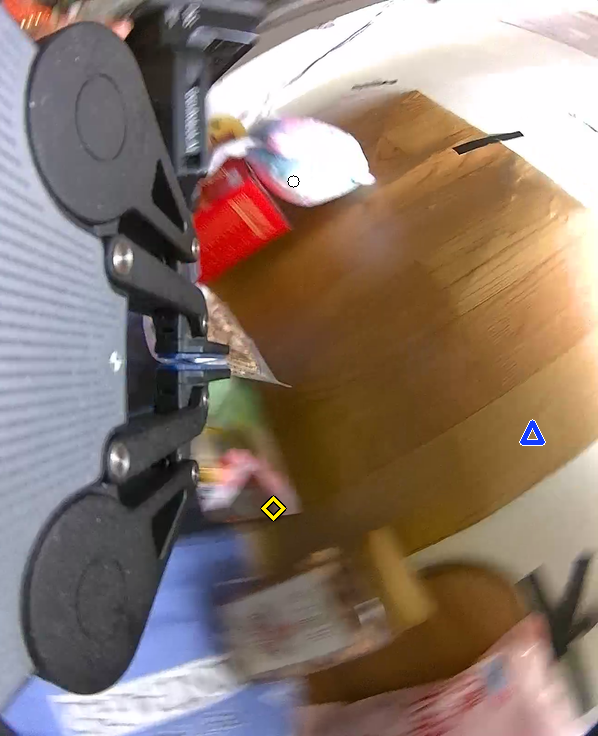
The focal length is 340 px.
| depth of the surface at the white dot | 14.4 in. |
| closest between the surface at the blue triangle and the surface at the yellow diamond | The surface at the blue triangle. |
